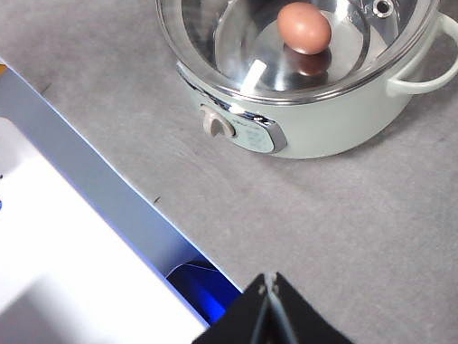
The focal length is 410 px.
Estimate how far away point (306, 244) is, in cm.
42.1
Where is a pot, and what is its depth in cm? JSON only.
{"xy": [336, 133], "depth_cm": 36.8}
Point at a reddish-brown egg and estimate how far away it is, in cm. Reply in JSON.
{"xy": [303, 26], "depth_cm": 38.3}
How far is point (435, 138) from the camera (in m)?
0.43
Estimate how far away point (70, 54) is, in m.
0.53
